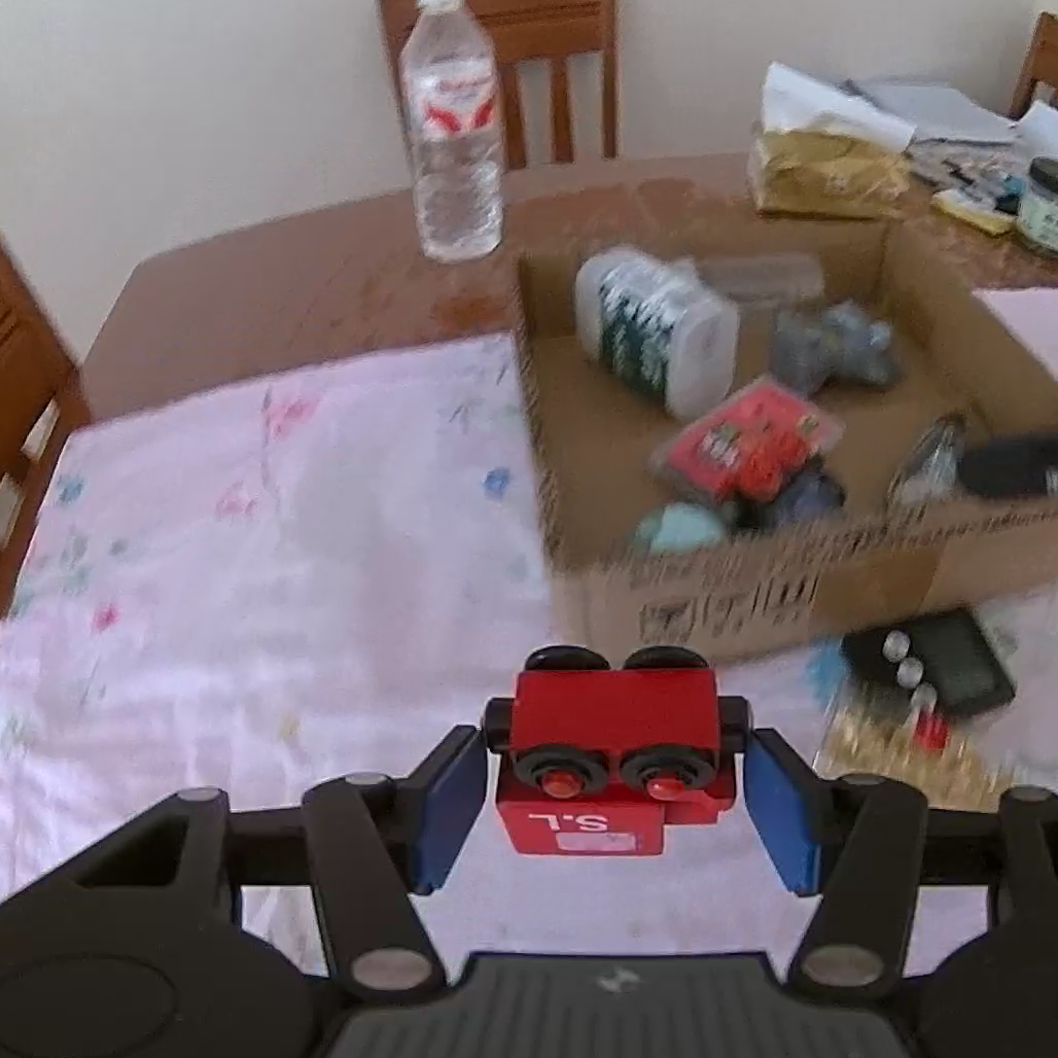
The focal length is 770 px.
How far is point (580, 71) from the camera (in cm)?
109.3
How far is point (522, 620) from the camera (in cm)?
32.9
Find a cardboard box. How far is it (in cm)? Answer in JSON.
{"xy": [760, 592], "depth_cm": 27.8}
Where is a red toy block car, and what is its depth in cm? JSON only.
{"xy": [605, 754], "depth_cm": 13.5}
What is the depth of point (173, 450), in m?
0.406
